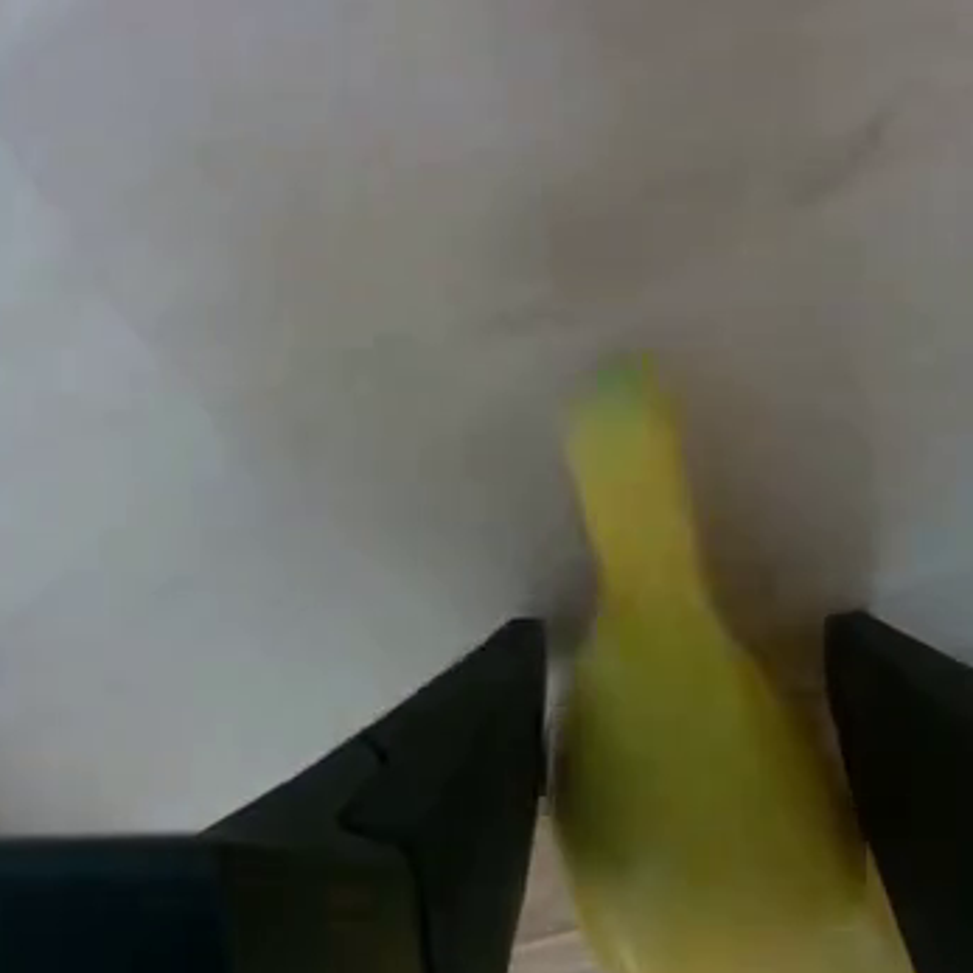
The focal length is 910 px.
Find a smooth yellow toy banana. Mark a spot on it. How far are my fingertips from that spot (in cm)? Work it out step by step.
Where the fingertips would meet: pixel (690, 662), depth ≈ 11.0 cm
Smooth yellow toy banana: pixel (719, 867), depth ≈ 9.4 cm
Forward = object depth - fingertip depth = 9.4 - 11.0 = -1.6 cm
Right of the fingertips ≈ 0.2 cm
Down from the fingertips ≈ 1.9 cm
Straight-line distance = √(forward² + right² + down²) = √((-1.6)² + 0.2² + 1.9²) = 2.5 cm
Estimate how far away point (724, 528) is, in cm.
10.3
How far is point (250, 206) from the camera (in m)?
0.088
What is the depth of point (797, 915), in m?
0.096
